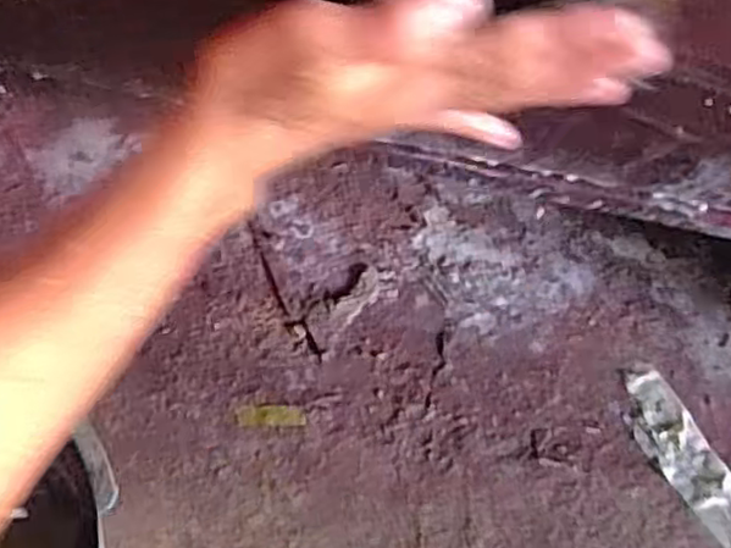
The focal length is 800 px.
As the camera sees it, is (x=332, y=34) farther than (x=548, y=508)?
No

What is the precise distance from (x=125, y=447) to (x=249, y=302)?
17.8cm

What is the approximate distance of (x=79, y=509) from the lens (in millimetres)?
533

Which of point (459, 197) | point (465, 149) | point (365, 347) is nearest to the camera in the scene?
point (465, 149)

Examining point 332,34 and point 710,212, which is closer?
point 332,34

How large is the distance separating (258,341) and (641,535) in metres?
0.373

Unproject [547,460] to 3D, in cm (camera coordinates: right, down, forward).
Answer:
(15.9, 16.4, 73.5)

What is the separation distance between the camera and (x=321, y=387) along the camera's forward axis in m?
0.753

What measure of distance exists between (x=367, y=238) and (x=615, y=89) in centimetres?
49.3

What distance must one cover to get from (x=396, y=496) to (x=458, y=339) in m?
0.162

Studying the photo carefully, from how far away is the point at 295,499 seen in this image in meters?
0.701

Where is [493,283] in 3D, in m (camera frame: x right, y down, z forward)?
(0.127, 0.008, 0.818)

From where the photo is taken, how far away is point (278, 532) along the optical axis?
0.686 m

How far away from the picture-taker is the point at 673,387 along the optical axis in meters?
0.778

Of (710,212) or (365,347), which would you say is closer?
(710,212)

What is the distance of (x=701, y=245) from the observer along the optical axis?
2.740 ft

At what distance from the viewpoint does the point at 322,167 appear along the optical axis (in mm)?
861

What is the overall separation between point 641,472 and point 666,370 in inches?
4.15

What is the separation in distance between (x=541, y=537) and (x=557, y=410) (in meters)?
0.117

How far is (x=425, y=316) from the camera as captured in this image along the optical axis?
79.7cm

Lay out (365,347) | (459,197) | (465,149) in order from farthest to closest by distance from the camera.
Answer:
(459,197) → (365,347) → (465,149)

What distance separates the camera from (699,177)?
1.486 feet

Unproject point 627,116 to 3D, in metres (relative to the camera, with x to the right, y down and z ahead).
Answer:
(0.127, -0.078, 0.398)
